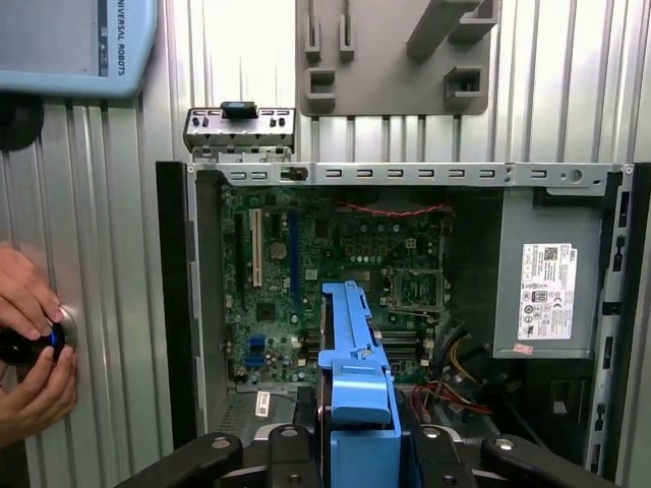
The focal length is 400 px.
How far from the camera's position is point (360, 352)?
6.09 inches

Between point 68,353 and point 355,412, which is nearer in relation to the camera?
point 355,412

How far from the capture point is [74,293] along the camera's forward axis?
1.571 feet

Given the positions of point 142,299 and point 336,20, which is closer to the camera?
point 336,20

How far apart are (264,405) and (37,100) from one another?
0.416 meters

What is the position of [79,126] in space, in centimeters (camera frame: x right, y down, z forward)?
(-27.7, -13.9, 44.9)

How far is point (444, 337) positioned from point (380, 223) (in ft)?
0.515

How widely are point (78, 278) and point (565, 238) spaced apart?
0.510 metres

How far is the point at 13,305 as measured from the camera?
43.2 centimetres

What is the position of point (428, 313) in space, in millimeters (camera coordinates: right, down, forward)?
(117, 73, 458)

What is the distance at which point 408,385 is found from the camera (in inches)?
18.78

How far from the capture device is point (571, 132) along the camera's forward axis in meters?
0.451

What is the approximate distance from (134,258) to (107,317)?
0.083 metres

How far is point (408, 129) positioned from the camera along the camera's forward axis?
0.450 meters

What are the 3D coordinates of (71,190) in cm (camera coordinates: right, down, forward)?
(-29.3, -6.8, 46.0)

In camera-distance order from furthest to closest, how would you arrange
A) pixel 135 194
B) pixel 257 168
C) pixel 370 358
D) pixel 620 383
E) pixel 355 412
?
pixel 135 194 → pixel 620 383 → pixel 257 168 → pixel 370 358 → pixel 355 412

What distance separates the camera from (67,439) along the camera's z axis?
0.509 m

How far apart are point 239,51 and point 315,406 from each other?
416mm

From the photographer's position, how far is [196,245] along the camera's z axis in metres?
0.301

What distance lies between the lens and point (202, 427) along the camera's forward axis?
1.055ft

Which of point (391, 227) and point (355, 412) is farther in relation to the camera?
point (391, 227)

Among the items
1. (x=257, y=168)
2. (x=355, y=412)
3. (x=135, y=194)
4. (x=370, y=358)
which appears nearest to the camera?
(x=355, y=412)

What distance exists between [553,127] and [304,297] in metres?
0.341
